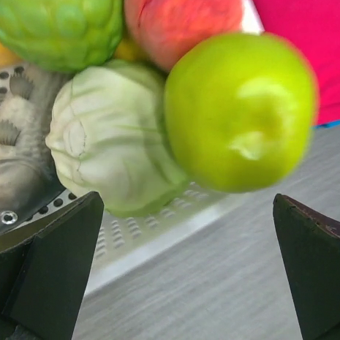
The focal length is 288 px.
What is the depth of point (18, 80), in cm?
18.6
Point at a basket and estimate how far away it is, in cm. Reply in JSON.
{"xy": [145, 241], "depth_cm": 15.7}
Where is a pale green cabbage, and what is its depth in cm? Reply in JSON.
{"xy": [112, 146], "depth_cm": 14.4}
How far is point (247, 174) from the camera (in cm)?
11.9
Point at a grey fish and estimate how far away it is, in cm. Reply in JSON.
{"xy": [8, 179], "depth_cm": 18.0}
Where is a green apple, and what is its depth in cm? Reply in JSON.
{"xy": [243, 110], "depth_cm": 11.0}
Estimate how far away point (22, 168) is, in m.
0.18
